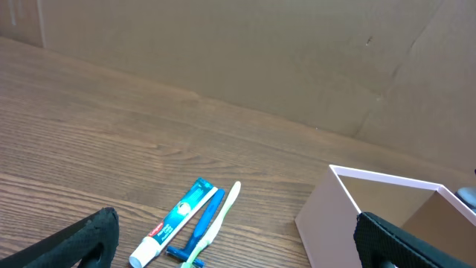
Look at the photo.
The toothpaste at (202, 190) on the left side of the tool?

yes

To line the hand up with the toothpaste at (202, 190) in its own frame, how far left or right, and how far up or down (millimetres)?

Move 47 mm to the left and 133 mm down.

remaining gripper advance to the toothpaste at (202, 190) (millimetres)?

181 mm more.

